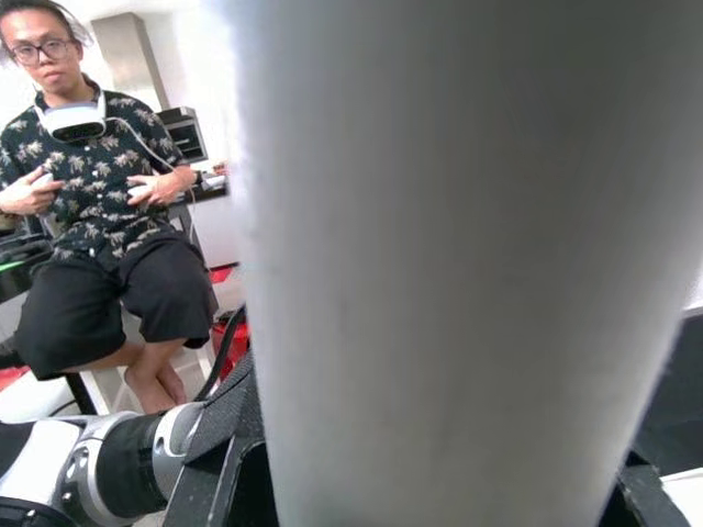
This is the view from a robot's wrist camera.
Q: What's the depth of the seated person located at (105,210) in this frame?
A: approx. 147.9 centimetres
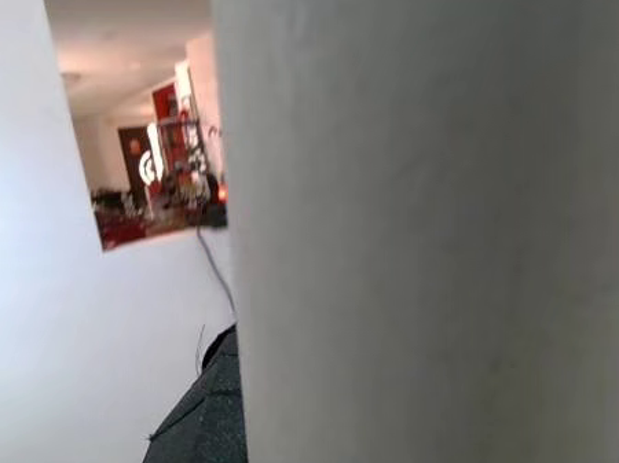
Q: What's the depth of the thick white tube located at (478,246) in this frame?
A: approx. 4.7 centimetres
